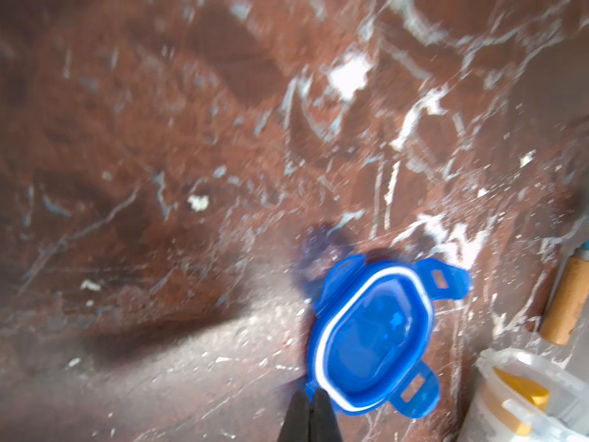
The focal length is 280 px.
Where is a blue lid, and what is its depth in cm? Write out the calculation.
Pixel: (373, 307)
Endpoints: (359, 414), (401, 263)
Size in the image = sqrt((401 - 359)^2 + (414 - 263)^2) = 157 px
Physical size ≈ 8.5 cm
Distance = focal length * physical size / size in the image = 280 * 8.5 / 157 = 15.2 cm
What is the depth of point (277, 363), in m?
0.134
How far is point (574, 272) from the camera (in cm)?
25.5
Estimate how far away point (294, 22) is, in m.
0.100
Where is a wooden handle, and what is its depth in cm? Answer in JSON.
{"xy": [580, 274], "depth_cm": 25.3}
